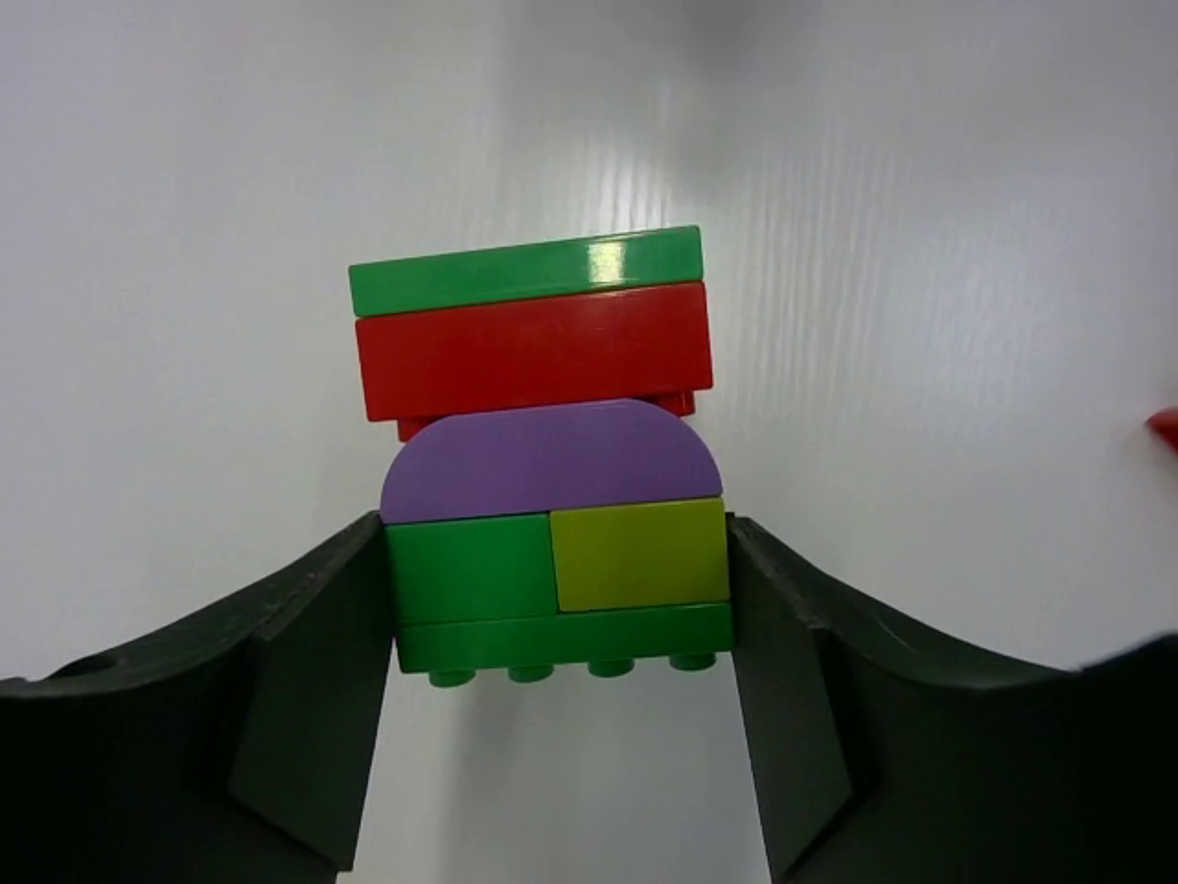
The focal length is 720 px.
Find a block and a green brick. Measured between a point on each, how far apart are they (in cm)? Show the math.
Block: pixel (652, 256), depth ≈ 12.1 cm
Green brick: pixel (468, 569), depth ≈ 12.7 cm
Gap in the image plane ≈ 6.2 cm
Depth gap = 12.7 - 12.1 = 0.6 cm
Straight-line distance = sqrt(gap in the image plane^2 + depth gap^2) = sqrt(6.2^2 + 0.6^2) = 6.2 cm
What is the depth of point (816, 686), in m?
0.085
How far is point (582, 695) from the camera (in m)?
0.242
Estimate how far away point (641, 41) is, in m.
0.237
